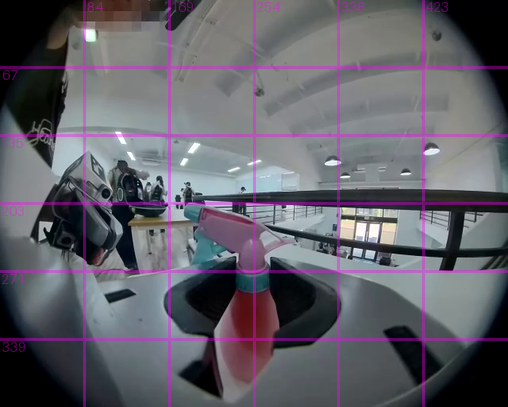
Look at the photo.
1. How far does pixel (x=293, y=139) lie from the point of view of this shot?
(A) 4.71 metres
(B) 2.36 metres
(A)
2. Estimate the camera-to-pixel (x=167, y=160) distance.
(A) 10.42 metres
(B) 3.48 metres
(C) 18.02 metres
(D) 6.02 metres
(D)
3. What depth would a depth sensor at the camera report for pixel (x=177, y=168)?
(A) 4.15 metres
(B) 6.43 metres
(B)
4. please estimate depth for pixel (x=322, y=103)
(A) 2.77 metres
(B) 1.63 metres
(A)
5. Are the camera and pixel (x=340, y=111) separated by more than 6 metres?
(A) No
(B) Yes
(A)
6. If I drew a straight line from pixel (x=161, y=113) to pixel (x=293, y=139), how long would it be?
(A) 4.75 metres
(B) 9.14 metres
(A)
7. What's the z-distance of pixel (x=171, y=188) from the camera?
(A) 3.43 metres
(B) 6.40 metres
(B)
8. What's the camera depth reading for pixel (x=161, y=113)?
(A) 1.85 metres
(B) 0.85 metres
(A)
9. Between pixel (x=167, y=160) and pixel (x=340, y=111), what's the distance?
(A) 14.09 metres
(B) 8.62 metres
(B)
